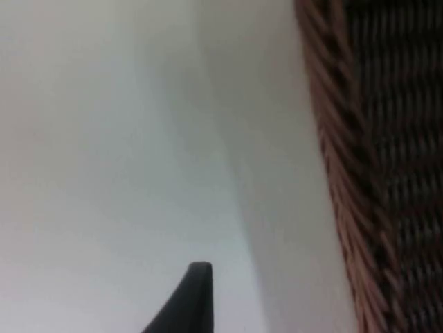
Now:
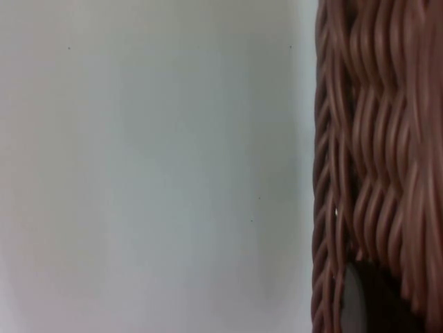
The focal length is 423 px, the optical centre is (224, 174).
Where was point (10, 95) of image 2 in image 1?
out of view
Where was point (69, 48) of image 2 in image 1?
out of view
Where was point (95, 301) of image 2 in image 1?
out of view
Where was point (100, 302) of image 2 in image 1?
out of view
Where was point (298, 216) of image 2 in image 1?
out of view
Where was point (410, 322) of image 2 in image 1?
on the gripper
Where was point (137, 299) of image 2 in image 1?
out of view
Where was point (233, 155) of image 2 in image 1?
out of view
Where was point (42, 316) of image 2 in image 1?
out of view
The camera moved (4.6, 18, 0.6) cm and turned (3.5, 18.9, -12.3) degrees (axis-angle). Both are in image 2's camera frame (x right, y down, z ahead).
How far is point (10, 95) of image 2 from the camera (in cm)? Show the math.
In image 1: out of view, so can't triangulate
Depth by eye: about 22.2 cm
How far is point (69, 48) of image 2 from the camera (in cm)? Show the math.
In image 1: out of view, so can't triangulate
Depth by eye: about 23.4 cm
